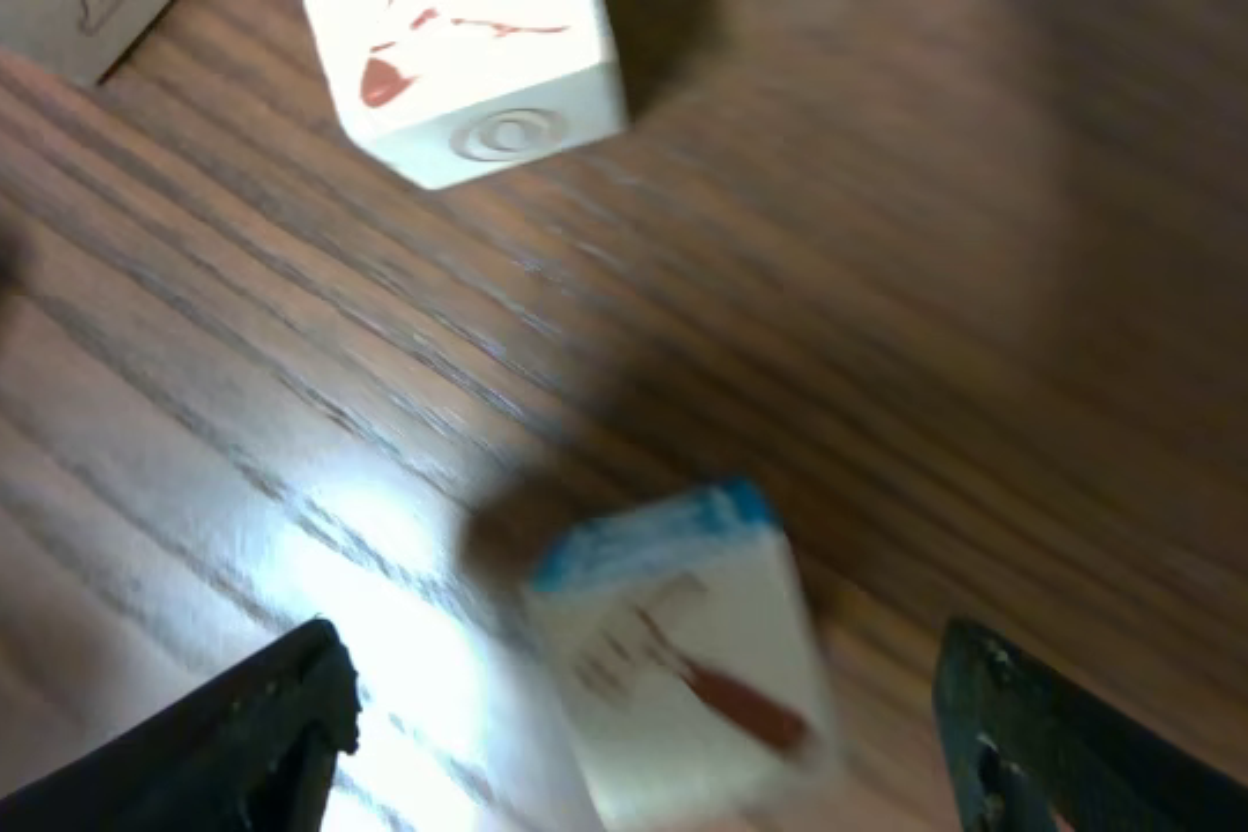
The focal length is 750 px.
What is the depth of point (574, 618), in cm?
8.7
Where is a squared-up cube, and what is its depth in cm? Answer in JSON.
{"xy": [474, 82], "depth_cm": 8.0}
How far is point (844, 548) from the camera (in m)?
0.114
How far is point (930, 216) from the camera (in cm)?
10.8
